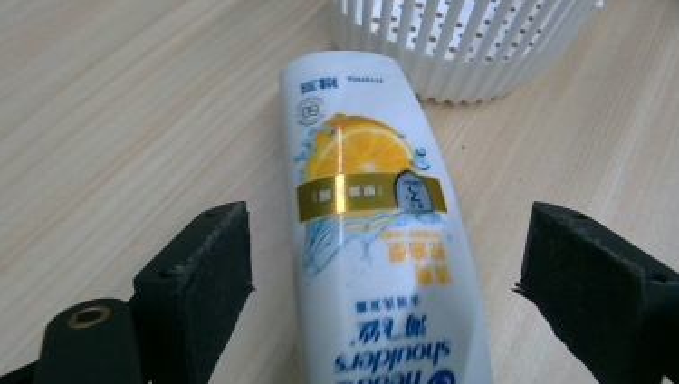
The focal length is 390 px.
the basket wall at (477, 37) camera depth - 14 centimetres
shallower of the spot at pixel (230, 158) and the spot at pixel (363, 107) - The spot at pixel (363, 107)
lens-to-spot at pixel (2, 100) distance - 18 centimetres
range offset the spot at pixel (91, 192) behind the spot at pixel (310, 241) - 4 centimetres
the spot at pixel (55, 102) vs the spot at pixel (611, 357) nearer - The spot at pixel (611, 357)
